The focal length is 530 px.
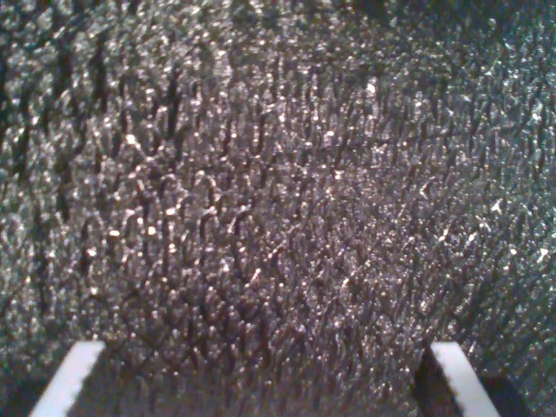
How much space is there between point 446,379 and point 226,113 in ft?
0.395

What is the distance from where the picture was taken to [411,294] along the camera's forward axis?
0.663ft

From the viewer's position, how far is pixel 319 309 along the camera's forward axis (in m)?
0.195

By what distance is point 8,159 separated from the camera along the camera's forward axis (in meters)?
0.173

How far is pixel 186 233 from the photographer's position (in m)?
0.184

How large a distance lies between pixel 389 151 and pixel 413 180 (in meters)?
0.015

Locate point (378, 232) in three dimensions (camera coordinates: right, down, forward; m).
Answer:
(0.037, 0.007, 0.200)

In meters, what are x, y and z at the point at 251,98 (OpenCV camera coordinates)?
(-0.010, -0.042, 0.194)

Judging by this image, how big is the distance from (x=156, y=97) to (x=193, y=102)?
0.041 ft

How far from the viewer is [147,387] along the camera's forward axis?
0.600 ft

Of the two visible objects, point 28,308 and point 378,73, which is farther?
point 378,73

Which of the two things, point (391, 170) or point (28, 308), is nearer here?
point (28, 308)

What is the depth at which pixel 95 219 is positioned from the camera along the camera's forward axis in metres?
0.178

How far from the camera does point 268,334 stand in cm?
19.1

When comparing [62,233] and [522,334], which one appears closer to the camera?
[62,233]

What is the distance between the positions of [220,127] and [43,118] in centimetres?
5.9

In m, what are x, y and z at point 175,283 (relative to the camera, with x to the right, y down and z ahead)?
(-0.036, 0.024, 0.183)

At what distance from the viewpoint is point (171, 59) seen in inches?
7.45

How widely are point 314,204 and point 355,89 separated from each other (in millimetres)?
48

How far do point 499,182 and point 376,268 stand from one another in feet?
0.207

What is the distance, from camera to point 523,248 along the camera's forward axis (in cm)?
21.3
